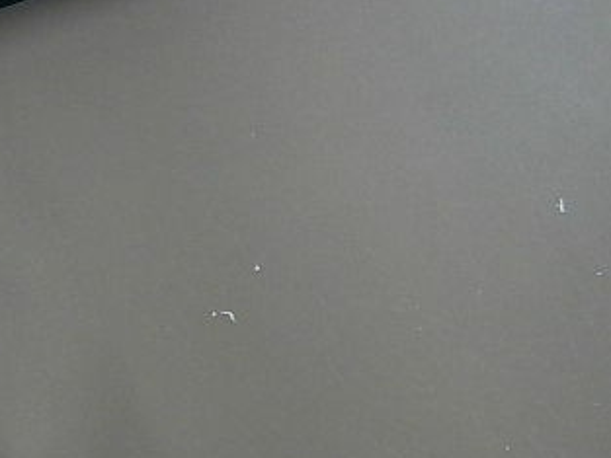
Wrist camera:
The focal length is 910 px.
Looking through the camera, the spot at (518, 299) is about 41.3 cm away.
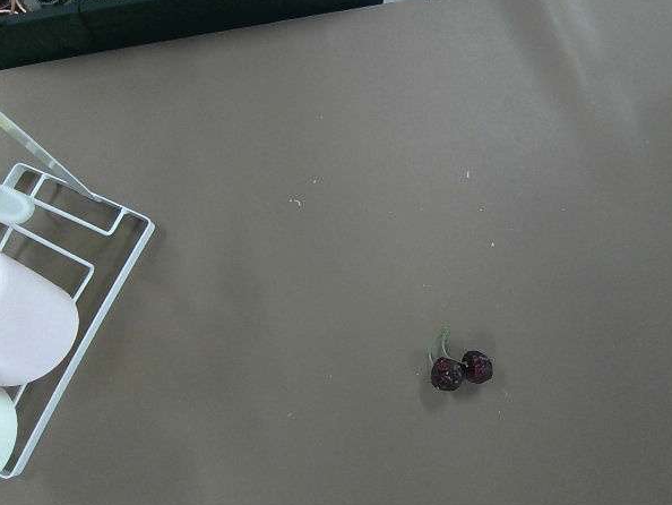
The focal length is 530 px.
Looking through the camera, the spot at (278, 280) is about 46.2 cm away.
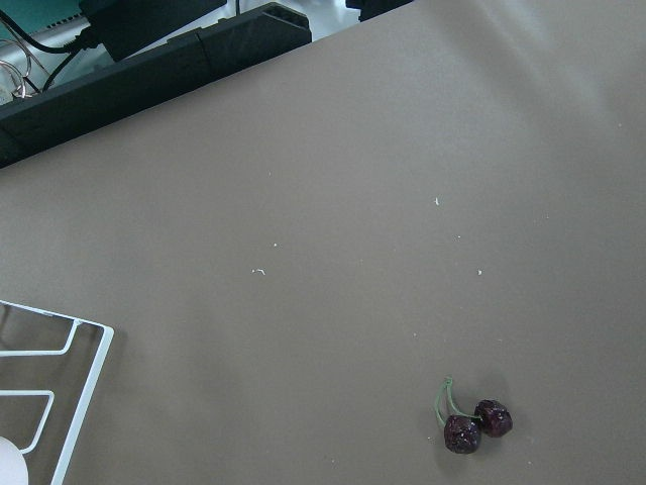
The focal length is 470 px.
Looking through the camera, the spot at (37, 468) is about 34.9 cm away.
